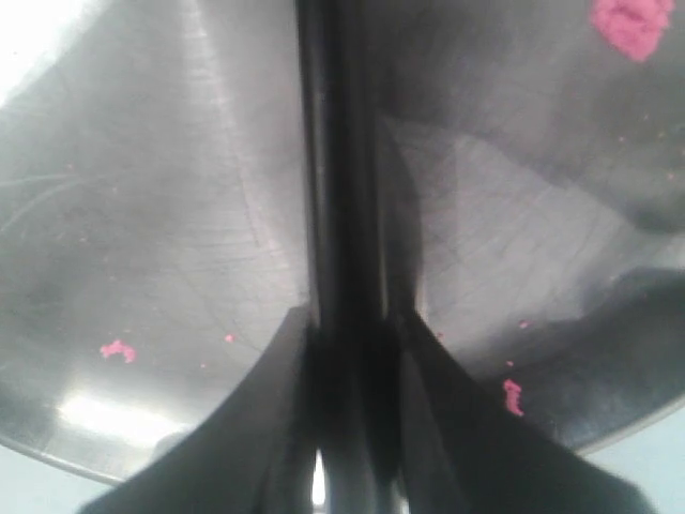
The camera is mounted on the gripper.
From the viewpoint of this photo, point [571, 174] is 9.8 centimetres away.
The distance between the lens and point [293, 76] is 9.5 centimetres.
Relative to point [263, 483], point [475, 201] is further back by 4.2 centimetres.
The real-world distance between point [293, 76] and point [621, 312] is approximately 8.0 centimetres.
